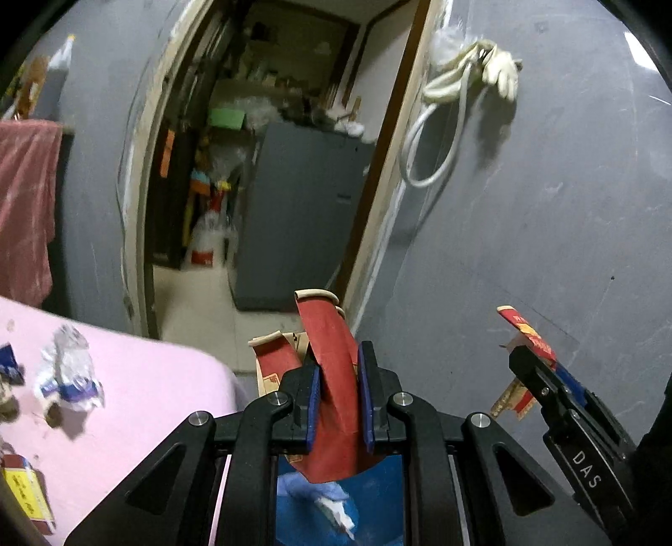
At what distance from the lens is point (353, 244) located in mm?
869

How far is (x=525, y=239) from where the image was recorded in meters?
0.456

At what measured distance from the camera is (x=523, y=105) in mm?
407

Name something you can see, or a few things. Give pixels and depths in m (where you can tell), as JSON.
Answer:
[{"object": "pink table", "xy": [139, 391], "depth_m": 0.155}, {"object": "red paper cup", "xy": [332, 378], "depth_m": 0.096}, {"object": "crumpled wrapper", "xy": [67, 374]}, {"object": "yellow box", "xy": [30, 496]}]

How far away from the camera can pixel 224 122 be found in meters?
1.309

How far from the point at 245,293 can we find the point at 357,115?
1.195 meters

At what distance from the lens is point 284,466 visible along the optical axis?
395 mm

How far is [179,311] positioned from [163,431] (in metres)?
1.041

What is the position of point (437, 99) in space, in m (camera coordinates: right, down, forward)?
(0.263, -0.483, 0.515)

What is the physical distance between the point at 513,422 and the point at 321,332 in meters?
0.581

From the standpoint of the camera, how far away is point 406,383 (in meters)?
0.766

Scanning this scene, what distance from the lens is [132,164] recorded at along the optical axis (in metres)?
0.429

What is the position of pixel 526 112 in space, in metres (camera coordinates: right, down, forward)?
(0.474, -0.429, 0.407)

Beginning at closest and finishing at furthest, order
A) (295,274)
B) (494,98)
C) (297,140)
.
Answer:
(494,98) → (297,140) → (295,274)

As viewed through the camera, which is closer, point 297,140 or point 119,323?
point 119,323

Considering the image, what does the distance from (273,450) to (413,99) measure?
0.861 meters

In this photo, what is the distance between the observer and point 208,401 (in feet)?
0.588

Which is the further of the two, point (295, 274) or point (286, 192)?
point (295, 274)
